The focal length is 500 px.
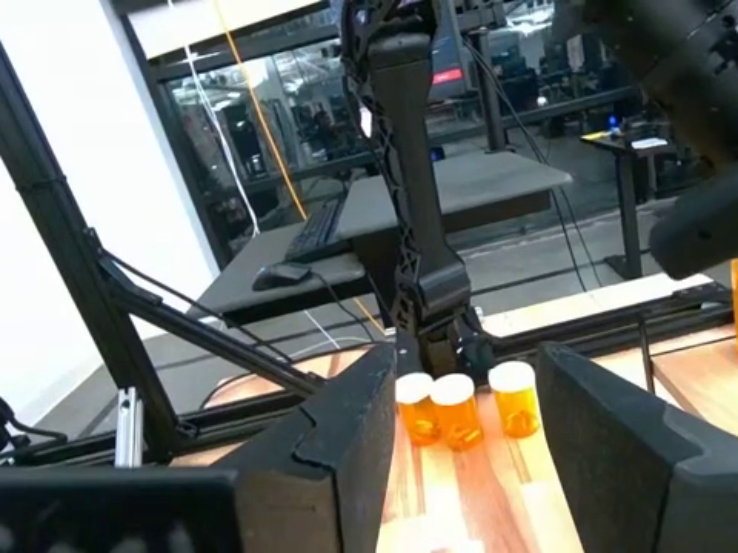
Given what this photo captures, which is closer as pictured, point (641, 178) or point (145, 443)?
point (145, 443)

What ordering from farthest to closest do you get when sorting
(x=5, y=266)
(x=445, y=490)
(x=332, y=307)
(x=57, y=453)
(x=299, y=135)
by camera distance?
(x=299, y=135), (x=5, y=266), (x=332, y=307), (x=57, y=453), (x=445, y=490)

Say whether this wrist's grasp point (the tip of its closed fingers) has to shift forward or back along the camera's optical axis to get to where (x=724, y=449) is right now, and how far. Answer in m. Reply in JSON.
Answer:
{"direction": "back", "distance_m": 0.051}

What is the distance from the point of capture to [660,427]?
0.206 feet

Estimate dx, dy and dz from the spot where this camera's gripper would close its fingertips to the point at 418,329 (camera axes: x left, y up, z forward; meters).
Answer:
(-0.037, -0.044, 0.474)

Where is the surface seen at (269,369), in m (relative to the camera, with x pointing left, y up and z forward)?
(0.116, -0.111, 0.611)

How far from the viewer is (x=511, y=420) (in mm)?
490

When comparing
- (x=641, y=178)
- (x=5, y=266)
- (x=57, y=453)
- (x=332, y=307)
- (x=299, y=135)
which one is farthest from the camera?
(x=299, y=135)

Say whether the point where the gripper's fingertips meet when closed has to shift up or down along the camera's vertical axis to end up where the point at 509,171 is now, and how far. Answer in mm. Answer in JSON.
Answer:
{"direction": "up", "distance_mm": 251}

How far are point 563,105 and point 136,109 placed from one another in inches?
113.01

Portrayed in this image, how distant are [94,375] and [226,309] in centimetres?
258.3

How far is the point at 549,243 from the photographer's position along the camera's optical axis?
3.31 meters

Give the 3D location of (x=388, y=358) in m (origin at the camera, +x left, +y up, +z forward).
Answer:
(-0.004, -0.016, 0.096)

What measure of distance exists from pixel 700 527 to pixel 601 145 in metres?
2.68

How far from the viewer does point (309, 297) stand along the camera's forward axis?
95.9cm

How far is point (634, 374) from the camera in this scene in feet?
1.72

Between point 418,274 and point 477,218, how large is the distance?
16.75 inches

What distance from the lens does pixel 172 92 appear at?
3622 millimetres

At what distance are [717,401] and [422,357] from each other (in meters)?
0.38

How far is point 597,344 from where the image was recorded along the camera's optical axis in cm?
58.4

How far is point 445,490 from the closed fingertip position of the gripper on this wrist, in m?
0.40

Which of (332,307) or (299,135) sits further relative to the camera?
(299,135)

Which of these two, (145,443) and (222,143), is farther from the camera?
(222,143)

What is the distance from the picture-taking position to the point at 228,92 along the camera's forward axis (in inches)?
141.41

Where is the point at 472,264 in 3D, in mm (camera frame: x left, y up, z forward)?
(-715, 80, 3343)

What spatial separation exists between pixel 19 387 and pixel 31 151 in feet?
8.53

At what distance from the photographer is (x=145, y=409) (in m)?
0.63
